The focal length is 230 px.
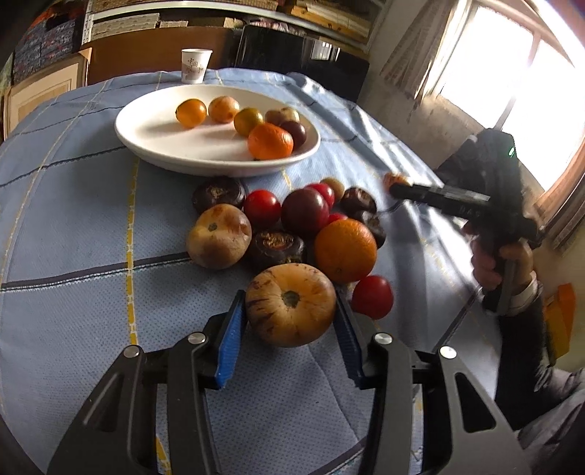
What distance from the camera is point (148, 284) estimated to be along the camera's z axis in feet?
0.414

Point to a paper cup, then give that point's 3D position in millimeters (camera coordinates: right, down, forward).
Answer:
(196, 71), at (-211, -384, 370)

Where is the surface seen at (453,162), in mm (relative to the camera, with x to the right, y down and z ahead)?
(946, -451, 982)

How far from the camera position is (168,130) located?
8.98 inches

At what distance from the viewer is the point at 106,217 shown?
0.142m

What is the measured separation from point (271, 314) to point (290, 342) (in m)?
0.018

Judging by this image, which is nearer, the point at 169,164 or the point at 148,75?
the point at 169,164

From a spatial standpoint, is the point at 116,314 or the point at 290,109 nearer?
the point at 116,314

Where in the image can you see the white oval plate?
[154, 146]

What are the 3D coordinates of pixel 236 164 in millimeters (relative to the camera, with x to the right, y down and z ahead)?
(-41, -60, 167)

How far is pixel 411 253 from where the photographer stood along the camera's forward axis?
217 mm

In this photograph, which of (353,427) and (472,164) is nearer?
(353,427)

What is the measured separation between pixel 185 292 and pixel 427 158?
1593 millimetres

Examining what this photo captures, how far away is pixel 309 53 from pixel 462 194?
1417 mm

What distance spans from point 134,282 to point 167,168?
0.101 meters

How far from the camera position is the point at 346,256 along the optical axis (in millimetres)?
147

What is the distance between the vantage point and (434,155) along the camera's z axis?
1.179 meters

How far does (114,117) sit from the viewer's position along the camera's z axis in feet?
0.762

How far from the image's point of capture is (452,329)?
165 millimetres
